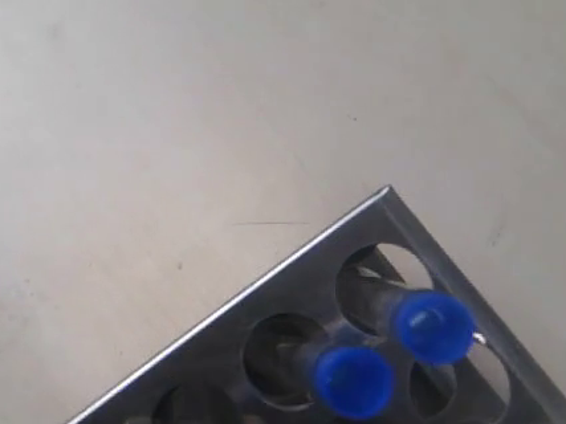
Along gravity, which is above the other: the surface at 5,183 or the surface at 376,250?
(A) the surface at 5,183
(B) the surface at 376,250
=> (B)
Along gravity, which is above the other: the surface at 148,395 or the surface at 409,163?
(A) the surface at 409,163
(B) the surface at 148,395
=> (B)
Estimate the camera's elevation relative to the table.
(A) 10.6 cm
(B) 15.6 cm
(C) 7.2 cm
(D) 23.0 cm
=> (D)
